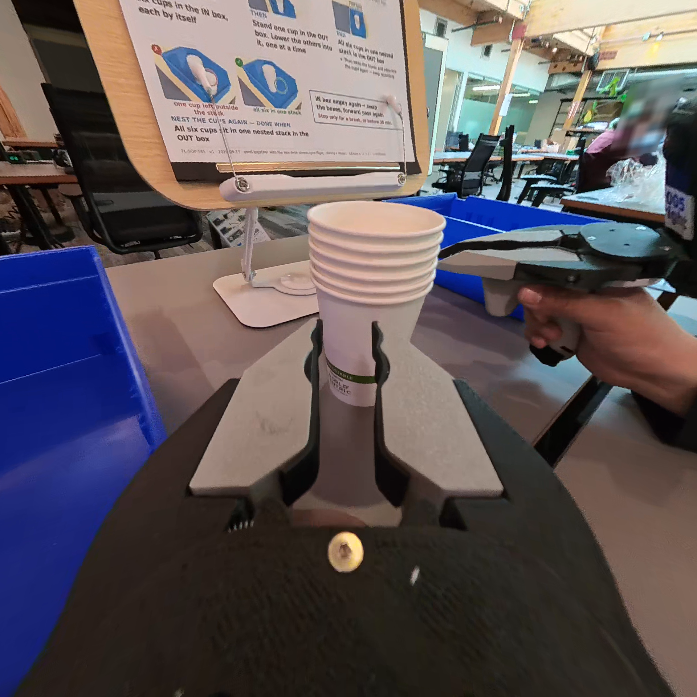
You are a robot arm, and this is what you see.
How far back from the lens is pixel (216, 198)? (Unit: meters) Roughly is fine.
0.27 m
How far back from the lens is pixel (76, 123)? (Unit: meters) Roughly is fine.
1.19 m
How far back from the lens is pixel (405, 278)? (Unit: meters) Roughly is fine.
0.17 m
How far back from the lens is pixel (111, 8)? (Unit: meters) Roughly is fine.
0.21 m
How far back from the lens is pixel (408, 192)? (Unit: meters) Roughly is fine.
0.38 m
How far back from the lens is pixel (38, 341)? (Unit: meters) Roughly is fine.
0.26 m
